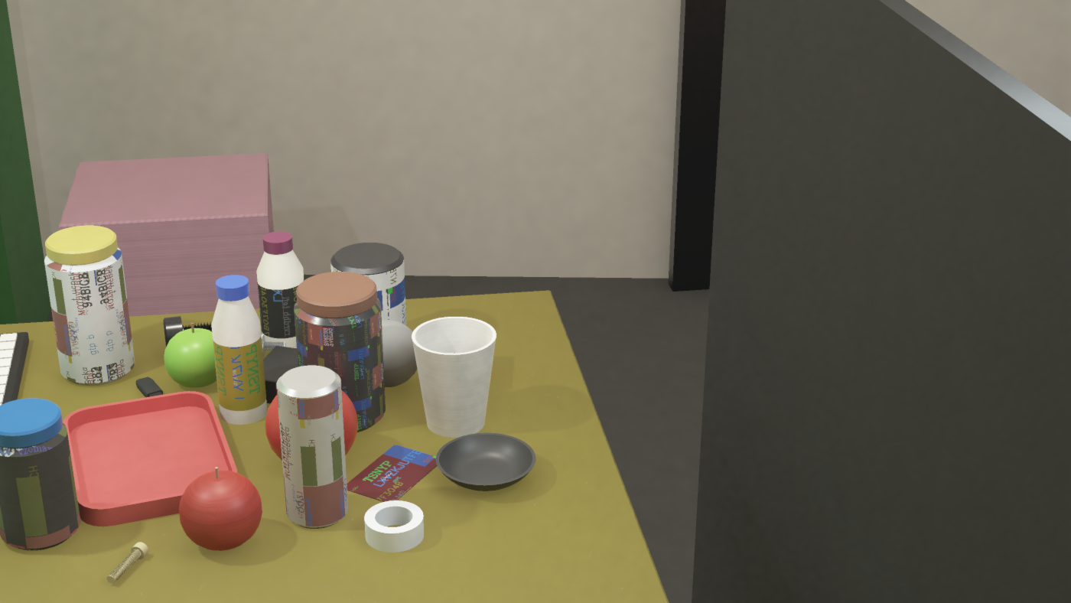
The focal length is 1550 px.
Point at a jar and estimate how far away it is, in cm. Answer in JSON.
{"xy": [36, 476], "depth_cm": 126.2}
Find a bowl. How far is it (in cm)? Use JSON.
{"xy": [486, 461], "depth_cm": 142.0}
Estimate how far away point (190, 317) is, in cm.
169.4
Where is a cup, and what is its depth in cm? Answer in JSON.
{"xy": [454, 374], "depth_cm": 142.5}
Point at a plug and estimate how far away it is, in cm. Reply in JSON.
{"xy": [148, 387], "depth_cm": 153.4}
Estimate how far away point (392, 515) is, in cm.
132.8
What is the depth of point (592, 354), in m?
3.615
